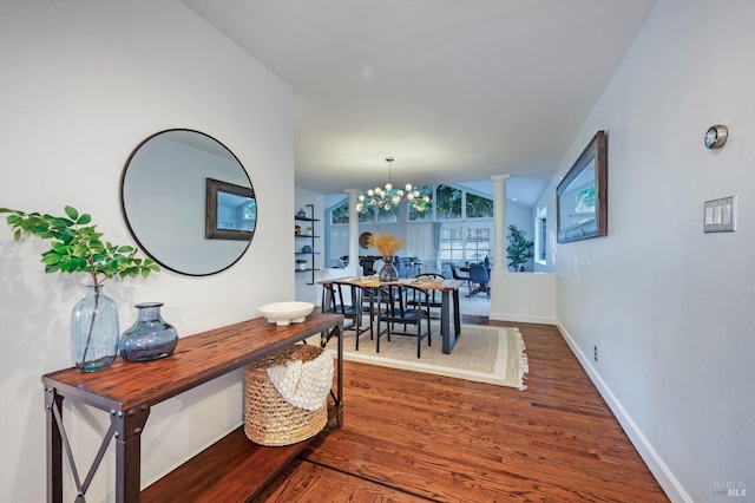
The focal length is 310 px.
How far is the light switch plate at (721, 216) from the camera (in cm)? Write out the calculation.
Edges: (719, 198), (719, 232)
Actual size: about 12.2 cm
Size in the image = 232 - 198 = 34 px
Distance = focal length * actual size / size in the image = 310 * 12.2 / 34 = 111.2 cm
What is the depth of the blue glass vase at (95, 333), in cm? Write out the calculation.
Edges: (92, 285), (92, 371)
Actual size: about 30.9 cm
Size in the image = 371 - 285 = 86 px
Distance = focal length * actual size / size in the image = 310 * 30.9 / 86 = 111.4 cm
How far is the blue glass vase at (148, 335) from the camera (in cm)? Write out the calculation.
Edges: (120, 338), (178, 338)
Actual size: about 23.1 cm
Size in the image = 178 - 120 = 58 px
Distance = focal length * actual size / size in the image = 310 * 23.1 / 58 = 123.5 cm
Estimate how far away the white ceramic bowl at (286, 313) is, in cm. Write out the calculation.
Edges: (258, 311), (314, 307)
Actual size: about 31.8 cm
Size in the image = sqrt((314 - 258)^2 + (311 - 307)^2) = 56 px
Distance = focal length * actual size / size in the image = 310 * 31.8 / 56 = 176.0 cm
